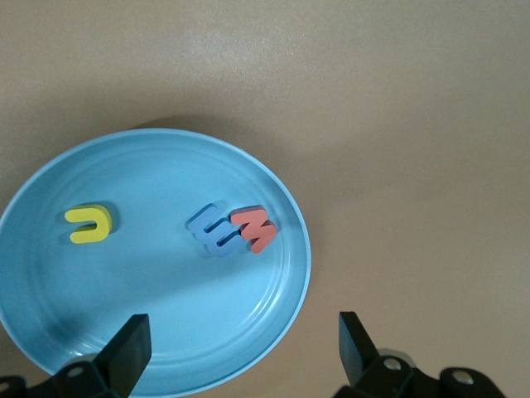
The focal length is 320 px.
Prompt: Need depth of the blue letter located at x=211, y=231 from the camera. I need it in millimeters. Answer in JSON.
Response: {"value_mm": 222}

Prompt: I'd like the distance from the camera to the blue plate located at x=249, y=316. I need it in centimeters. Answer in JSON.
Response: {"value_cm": 25.3}

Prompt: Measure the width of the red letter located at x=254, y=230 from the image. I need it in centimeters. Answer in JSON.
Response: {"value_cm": 2.3}

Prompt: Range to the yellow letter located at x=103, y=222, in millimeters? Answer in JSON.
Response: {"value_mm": 202}

